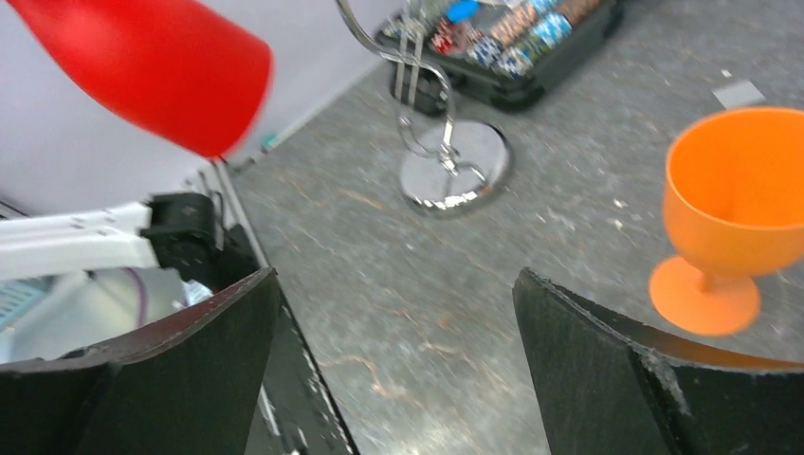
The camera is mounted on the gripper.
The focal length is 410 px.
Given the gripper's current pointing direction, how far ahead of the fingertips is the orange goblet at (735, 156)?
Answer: Counting only the direction the gripper points, the orange goblet at (735, 156) is ahead of the jaw tips by 11.4 centimeters.
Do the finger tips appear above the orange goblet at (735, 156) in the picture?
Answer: No.
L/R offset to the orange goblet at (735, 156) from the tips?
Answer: Taken left-right from the claw, the orange goblet at (735, 156) is located 21.1 centimeters to the right.
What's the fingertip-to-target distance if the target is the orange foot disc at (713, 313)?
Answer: The gap between the jaw tips and the orange foot disc at (713, 313) is about 31.3 centimeters.
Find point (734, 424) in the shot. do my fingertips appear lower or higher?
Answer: The fingertips are higher in the shot.
